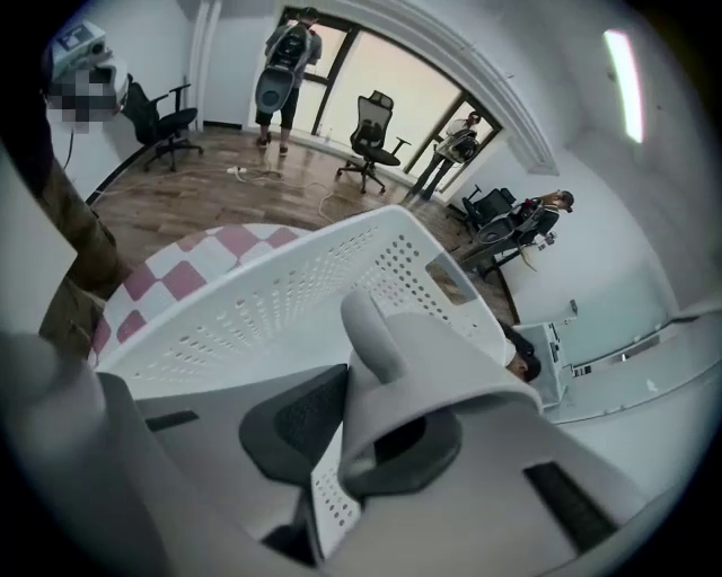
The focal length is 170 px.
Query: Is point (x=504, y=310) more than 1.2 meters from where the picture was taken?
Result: Yes.
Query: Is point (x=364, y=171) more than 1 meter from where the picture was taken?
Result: Yes.
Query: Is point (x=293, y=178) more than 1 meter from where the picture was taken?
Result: Yes.
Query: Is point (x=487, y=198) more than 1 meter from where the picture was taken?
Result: Yes.
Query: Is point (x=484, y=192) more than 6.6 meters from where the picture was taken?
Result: No.
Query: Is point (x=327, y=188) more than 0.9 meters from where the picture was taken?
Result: Yes.
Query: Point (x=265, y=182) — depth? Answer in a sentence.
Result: It's about 1.43 meters away.
